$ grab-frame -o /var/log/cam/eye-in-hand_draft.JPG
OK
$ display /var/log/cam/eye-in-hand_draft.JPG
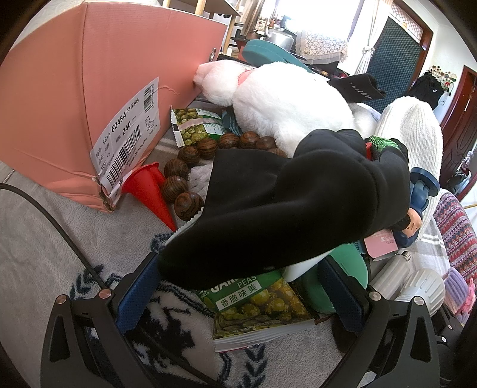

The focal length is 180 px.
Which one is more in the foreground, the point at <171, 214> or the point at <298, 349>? The point at <298, 349>.
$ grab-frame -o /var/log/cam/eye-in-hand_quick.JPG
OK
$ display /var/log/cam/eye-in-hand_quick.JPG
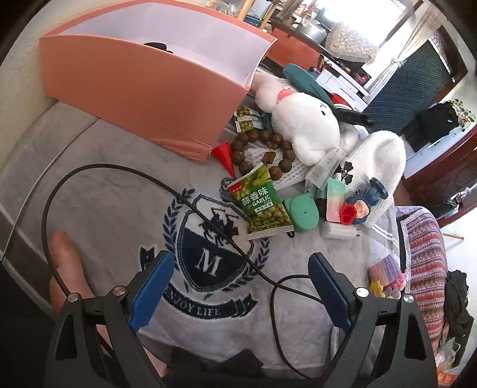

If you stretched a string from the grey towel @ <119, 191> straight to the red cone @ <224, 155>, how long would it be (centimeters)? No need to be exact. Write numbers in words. Fourteen centimetres.
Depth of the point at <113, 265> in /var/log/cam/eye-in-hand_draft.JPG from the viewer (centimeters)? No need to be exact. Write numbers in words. Nine centimetres.
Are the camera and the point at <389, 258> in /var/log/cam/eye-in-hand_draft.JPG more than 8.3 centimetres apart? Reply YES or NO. YES.
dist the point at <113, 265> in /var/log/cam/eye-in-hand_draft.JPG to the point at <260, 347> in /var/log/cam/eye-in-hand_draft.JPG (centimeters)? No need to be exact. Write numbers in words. Ten centimetres.
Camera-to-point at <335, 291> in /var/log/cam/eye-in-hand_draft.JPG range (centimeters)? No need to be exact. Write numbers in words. Eight centimetres.
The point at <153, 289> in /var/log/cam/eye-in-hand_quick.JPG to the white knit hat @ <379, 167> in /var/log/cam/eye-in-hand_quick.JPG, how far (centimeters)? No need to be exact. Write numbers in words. Thirty-nine centimetres.
